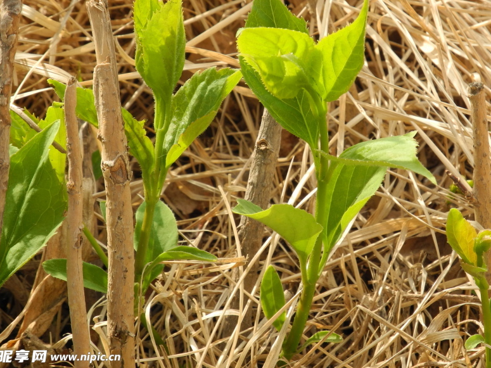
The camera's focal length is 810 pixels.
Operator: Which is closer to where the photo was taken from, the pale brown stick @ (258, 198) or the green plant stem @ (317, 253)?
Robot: The closer one is the green plant stem.
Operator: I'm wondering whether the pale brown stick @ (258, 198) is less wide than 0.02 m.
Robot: yes
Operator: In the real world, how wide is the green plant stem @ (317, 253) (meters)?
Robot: The green plant stem @ (317, 253): about 0.006 m.
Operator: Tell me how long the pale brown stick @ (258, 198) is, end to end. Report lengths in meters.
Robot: Around 0.104 m long.
